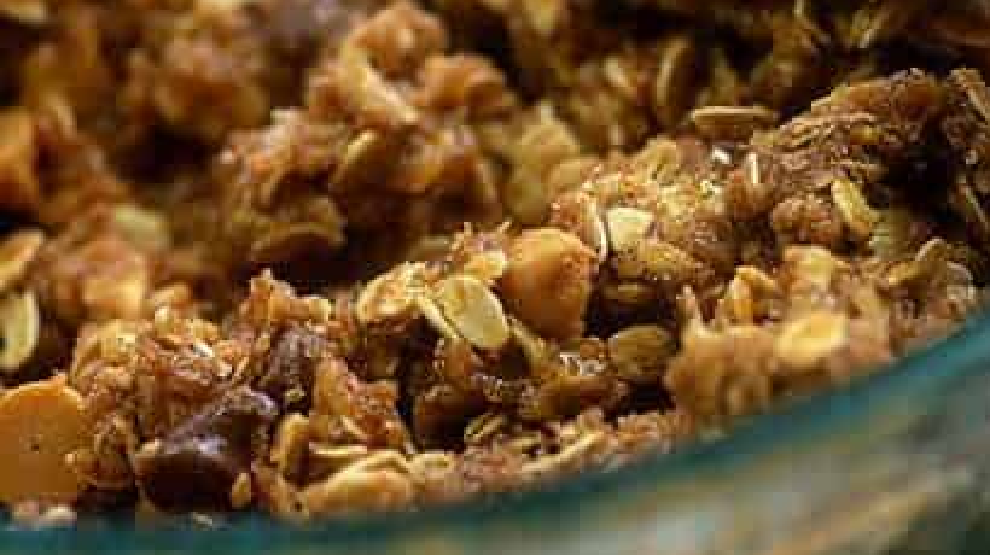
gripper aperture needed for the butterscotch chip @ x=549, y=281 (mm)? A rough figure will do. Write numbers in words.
Ten millimetres.

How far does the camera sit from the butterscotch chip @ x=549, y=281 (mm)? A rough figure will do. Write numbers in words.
Three hundred eighteen millimetres.

